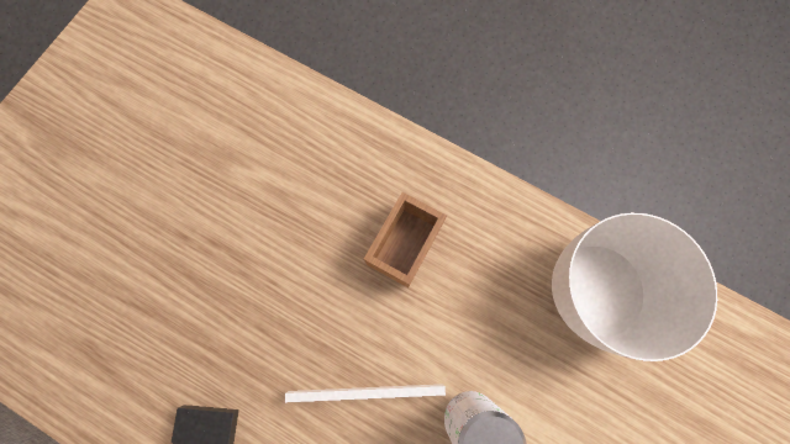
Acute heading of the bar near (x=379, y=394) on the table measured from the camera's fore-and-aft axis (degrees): 87
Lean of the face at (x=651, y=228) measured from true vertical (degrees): 4
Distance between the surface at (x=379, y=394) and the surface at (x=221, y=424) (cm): 18.8
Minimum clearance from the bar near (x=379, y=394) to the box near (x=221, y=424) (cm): 6.1
